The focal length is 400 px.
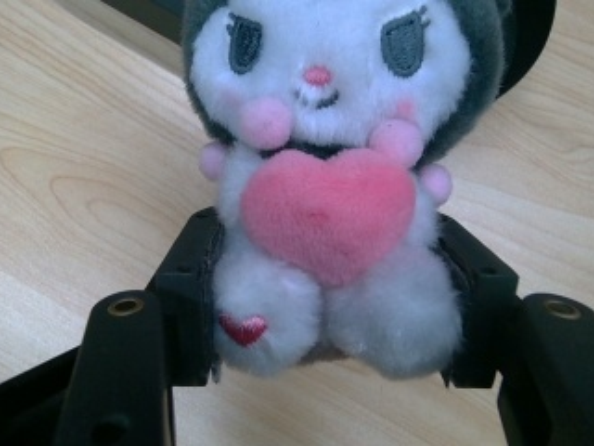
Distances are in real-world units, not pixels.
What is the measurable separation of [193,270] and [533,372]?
0.058m

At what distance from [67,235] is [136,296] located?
0.139m

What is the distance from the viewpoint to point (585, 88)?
8.88 inches

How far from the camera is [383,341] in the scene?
0.239 ft

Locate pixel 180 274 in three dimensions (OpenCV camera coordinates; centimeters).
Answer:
(-2.1, 0.9, 7.3)

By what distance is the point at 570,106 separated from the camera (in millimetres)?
223

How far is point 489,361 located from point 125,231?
164 millimetres

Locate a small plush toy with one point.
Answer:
[323,186]

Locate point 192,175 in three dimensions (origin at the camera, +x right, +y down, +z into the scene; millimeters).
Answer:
(-52, -23, 197)

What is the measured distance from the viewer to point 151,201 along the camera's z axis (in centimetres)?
19.3

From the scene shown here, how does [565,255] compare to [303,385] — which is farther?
[565,255]

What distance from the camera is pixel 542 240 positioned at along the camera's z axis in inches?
8.17

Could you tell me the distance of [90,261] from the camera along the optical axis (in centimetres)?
18.5

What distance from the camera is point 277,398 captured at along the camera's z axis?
18.3 centimetres

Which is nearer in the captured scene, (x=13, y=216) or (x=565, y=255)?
(x=13, y=216)

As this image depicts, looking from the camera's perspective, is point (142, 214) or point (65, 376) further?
point (142, 214)

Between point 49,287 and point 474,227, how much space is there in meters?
0.206

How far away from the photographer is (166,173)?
0.196m
